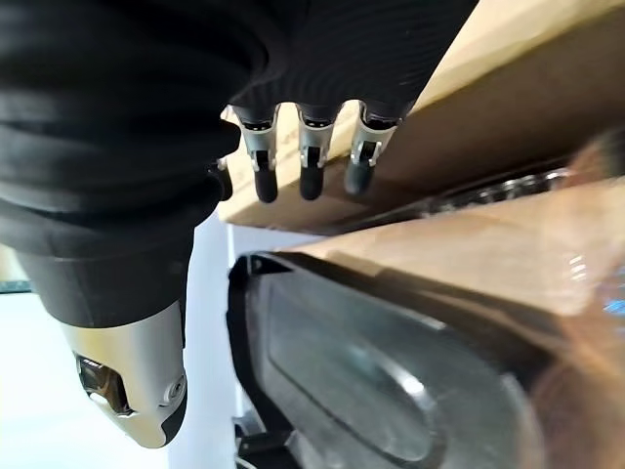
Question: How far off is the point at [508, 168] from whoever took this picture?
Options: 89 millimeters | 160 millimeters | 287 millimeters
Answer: 160 millimeters

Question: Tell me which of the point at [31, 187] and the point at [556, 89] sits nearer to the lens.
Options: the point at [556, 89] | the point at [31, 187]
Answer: the point at [31, 187]

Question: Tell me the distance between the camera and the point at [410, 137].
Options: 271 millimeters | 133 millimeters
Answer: 133 millimeters

